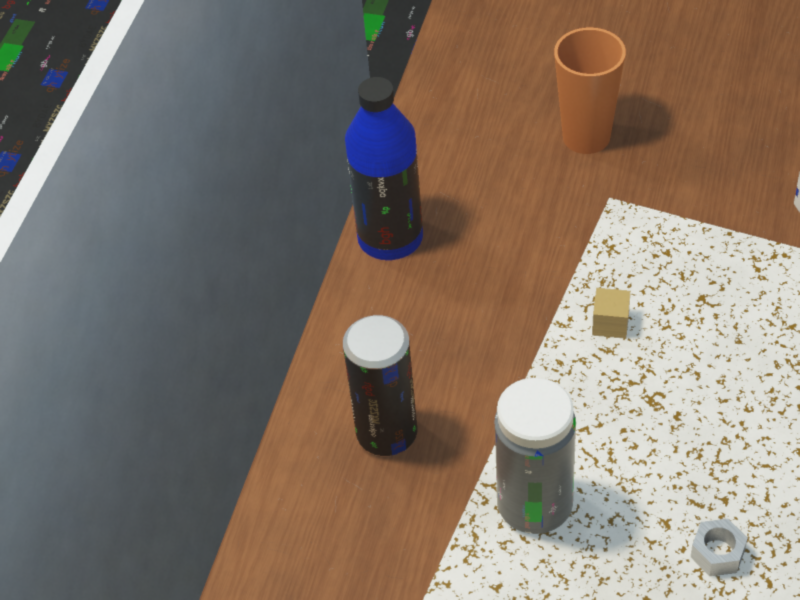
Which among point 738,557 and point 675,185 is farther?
point 675,185

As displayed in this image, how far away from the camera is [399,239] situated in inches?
59.04

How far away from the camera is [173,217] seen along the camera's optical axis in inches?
66.65

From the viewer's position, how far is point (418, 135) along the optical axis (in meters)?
1.620

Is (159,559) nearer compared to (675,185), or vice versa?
(675,185)

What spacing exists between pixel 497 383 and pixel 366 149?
0.768ft

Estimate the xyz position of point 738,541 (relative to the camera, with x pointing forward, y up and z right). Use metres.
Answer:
(1.285, -0.191, 0.267)

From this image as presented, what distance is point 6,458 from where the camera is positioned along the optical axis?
4.599 ft

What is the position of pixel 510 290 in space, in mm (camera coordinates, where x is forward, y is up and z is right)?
(1489, 9, 101)

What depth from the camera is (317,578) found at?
131.3cm

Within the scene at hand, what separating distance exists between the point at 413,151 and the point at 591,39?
233 mm

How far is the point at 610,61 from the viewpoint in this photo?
5.082 feet

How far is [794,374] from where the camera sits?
4.616 ft

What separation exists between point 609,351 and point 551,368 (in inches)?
2.14

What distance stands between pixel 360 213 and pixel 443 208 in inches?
4.18

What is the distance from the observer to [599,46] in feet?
5.074

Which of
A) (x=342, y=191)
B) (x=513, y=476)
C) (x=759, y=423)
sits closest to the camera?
(x=513, y=476)
